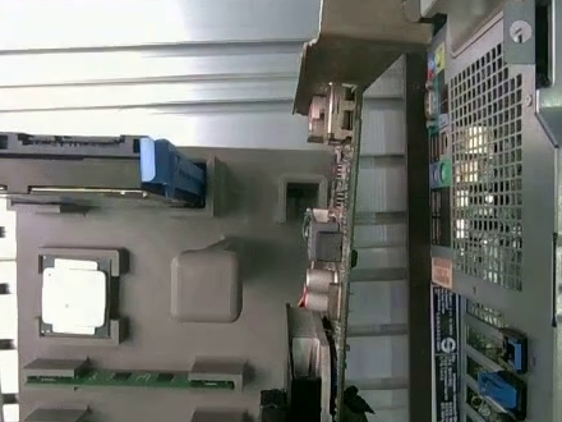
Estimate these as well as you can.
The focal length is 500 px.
please estimate depth for pixel (x=78, y=163)
[mm] Roughly is fine. Around 197 mm.
distance from camera to pixel (x=392, y=68)? [mm] Roughly is fine. Somewhere near 354 mm.
What's the depth to pixel (x=450, y=273)? [mm] Roughly is fine. Its depth is about 297 mm.
Measure pixel (x=392, y=68) to pixel (x=78, y=163), straight line. [mm] Roughly is fine. About 234 mm apart.
